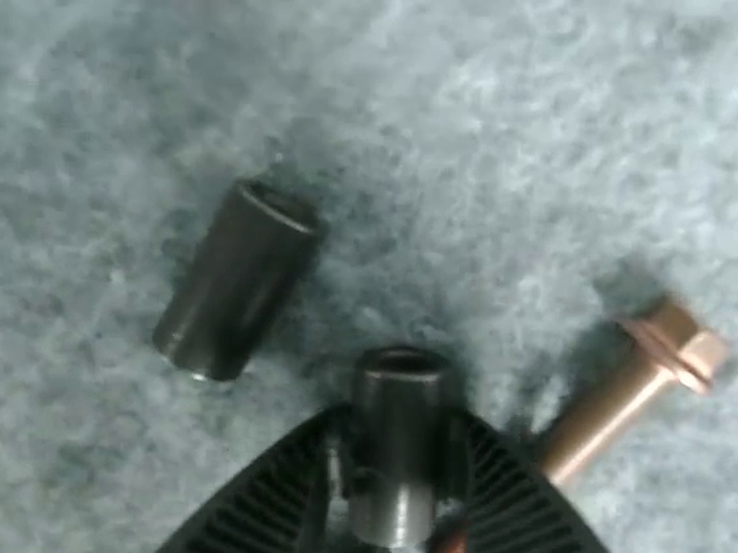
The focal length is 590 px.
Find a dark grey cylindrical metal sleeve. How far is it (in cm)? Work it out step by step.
Position in the image: (256, 249)
Endpoints: (191, 372), (284, 196)
Size in the image = √((284 - 191)² + (372 - 196)²) = 199 px
Actual size ≈ 3.6 cm
Depth = focal length · actual size / size in the image = 590 · 3.6 / 199 = 10.7 cm
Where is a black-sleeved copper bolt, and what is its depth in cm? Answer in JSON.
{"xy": [678, 350], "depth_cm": 9.9}
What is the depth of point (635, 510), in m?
0.12
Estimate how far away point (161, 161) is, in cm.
11.2
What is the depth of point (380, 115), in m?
0.11
